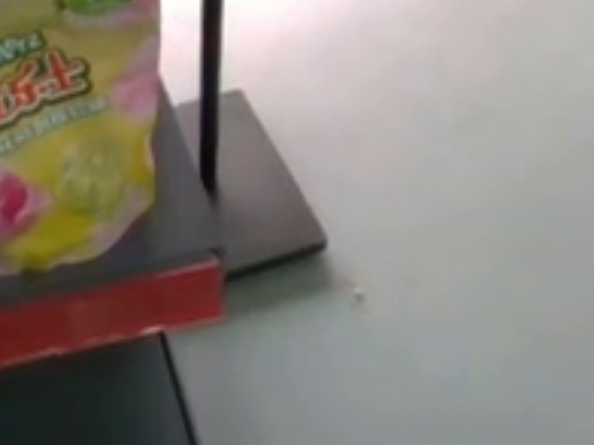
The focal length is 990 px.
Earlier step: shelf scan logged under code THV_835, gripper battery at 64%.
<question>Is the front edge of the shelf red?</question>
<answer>Yes, it is red.</answer>
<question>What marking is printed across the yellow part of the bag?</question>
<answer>Red lettering with a white outline</answer>
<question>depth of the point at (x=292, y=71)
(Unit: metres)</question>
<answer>1.58</answer>
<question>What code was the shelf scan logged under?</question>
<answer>The shelf scan was logged under code THV_835.</answer>
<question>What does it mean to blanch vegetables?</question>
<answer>Boil briefly, then cool in ice water</answer>
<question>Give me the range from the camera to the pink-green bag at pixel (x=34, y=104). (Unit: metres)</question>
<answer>0.56</answer>
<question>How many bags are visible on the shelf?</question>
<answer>One</answer>
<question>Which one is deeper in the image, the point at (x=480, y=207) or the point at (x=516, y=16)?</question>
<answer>point at (x=516, y=16)</answer>
